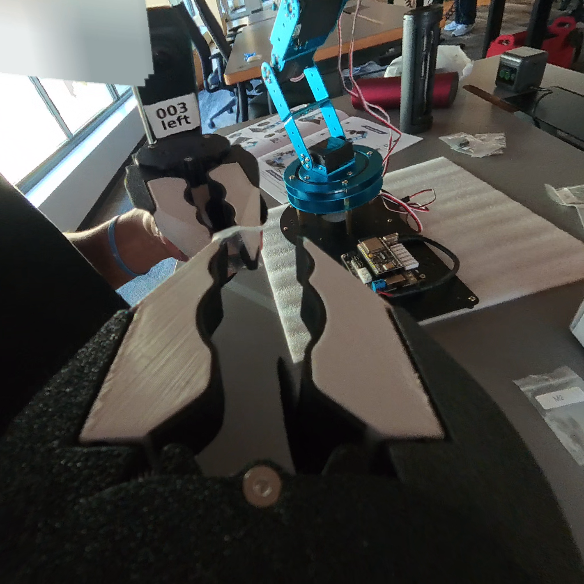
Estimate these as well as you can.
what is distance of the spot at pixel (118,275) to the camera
14.2 in
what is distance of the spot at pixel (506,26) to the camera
139.5 in
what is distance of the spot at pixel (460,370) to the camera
3.2 in
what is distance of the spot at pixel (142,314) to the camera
3.5 in
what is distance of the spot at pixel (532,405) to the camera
10.3 in
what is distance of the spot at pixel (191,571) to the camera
1.7 in
